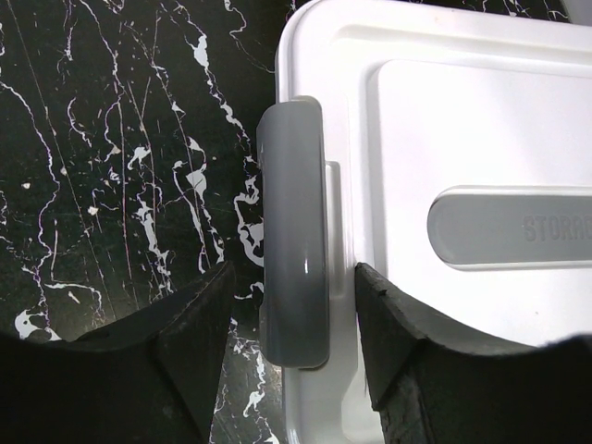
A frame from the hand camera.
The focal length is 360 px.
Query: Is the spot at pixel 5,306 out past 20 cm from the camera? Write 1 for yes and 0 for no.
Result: 1
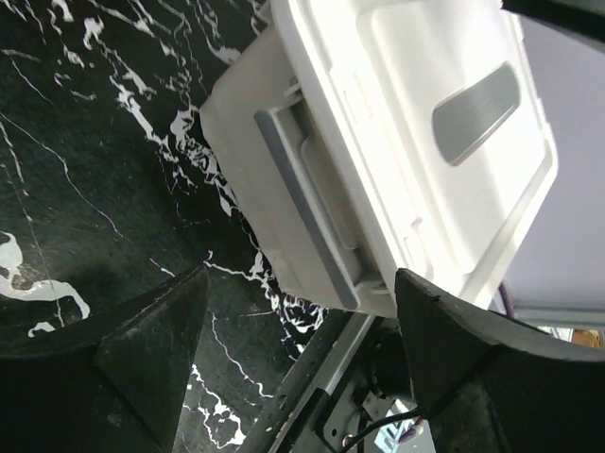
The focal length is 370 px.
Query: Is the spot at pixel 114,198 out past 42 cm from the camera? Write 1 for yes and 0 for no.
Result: 0
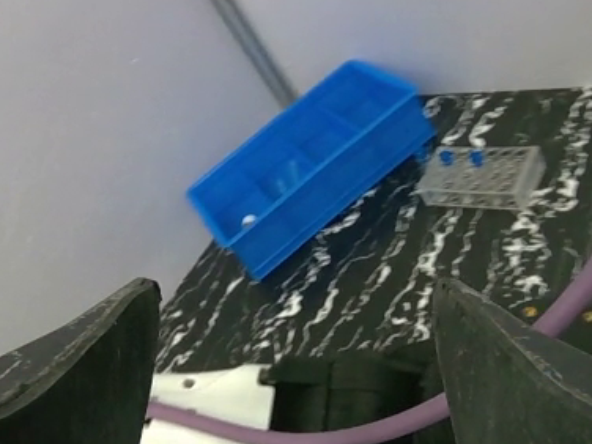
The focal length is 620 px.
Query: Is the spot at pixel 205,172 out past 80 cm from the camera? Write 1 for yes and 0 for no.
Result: 1
